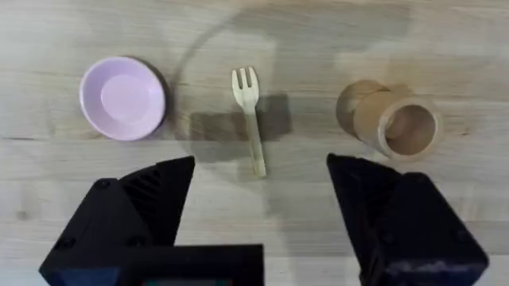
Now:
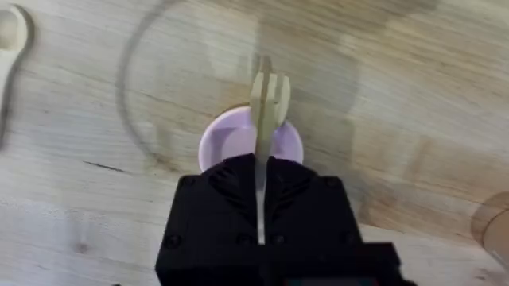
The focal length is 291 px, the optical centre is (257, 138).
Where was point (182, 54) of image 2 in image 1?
[48, 34]
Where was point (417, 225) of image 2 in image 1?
[291, 131]
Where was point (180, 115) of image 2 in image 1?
[62, 82]
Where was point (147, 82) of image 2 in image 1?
[30, 62]
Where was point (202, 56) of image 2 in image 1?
[63, 31]
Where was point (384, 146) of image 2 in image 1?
[231, 68]
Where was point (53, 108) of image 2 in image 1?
out of view
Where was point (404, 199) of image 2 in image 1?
[268, 110]
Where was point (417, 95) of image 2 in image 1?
[239, 19]
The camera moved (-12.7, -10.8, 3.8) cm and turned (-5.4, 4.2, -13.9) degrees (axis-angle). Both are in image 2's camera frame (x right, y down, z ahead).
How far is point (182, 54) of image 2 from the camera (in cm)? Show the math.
Same point in image 1: (48, 34)
Lens distortion: small
With the camera's turn undone = (48, 34) rotated by (5.4, -4.2, 13.9) degrees = (41, -61)
Shift in x = 41 - 182 = -141 px
Pixels from centre = 41 - 257 = -216 px
Depth = (focal length * move right - pixels from centre * move ahead) / shift = (291 * (-12.7) - (-216) * 3.8) / (-141) = (-3695.7 - (-820.8)) / (-141) = -2874.9 / (-141) = 20.4 cm
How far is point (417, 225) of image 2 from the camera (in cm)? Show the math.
Same point in image 1: (291, 131)
Lens distortion: small
With the camera's turn undone = (291, 131) rotated by (5.4, -4.2, 13.9) degrees = (274, 110)
Shift in x = 274 - 417 = -143 px
Pixels from centre = 274 - 257 = 17 px
Depth = (focal length * move right - pixels from centre * move ahead) / shift = (291 * (-12.7) - 17 * 3.8) / (-143) = (-3695.7 - 64.6) / (-143) = -3760.3 / (-143) = 26.3 cm
